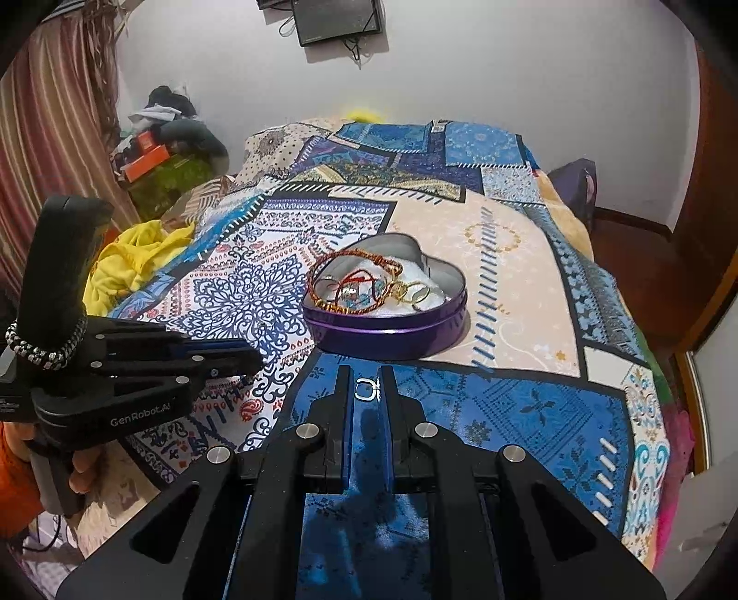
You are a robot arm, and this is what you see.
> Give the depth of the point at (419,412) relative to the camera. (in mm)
91 mm.
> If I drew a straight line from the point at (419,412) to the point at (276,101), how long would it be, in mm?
1685 mm.
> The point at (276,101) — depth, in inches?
48.2 in.
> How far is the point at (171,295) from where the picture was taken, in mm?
227 mm.
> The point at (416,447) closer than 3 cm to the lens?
Nope.
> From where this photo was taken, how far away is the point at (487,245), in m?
0.229 m.
